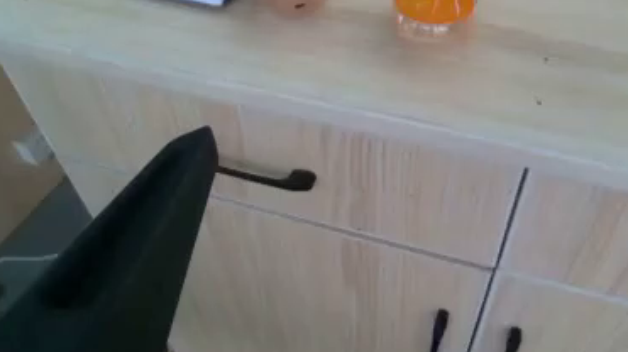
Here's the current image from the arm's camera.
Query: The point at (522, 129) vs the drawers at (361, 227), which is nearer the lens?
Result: point at (522, 129)
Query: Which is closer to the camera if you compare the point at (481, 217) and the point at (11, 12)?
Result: point at (481, 217)
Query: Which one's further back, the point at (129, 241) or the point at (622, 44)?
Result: point at (622, 44)
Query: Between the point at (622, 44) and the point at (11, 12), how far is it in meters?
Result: 0.543
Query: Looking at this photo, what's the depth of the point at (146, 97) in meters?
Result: 0.475
